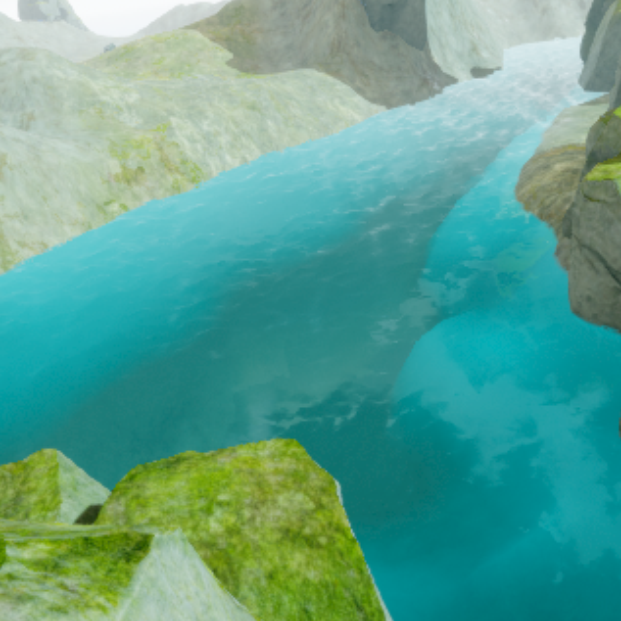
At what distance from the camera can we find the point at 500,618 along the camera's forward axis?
43.2 ft

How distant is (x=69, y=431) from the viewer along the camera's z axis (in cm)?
2424

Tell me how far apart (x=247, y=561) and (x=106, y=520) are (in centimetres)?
172

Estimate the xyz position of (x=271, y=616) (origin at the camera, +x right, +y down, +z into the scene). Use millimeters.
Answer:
(-417, 3137, 6530)

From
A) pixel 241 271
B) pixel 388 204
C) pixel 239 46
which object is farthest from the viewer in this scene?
pixel 239 46

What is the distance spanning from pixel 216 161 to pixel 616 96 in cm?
2161

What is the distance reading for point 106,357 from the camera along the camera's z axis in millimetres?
26448

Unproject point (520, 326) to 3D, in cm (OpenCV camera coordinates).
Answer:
(680, 48, 2083)

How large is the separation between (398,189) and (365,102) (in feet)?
30.3

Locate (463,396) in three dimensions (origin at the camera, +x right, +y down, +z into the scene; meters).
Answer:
(4.81, 2.71, 20.25)

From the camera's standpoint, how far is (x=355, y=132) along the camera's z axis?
145ft

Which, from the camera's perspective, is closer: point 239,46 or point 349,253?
point 349,253

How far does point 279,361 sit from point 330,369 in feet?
12.6

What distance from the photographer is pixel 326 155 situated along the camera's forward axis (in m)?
41.9

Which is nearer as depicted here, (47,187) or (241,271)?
(47,187)

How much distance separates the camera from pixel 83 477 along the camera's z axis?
9297 mm

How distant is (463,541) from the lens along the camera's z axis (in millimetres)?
16306

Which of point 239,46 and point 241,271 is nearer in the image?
point 241,271

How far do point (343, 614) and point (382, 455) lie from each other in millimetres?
14962

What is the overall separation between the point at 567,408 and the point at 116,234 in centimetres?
2301

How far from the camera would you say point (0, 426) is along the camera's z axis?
921 inches

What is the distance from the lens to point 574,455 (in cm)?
1600

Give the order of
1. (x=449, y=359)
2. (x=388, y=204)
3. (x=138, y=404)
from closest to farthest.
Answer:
(x=449, y=359) < (x=138, y=404) < (x=388, y=204)
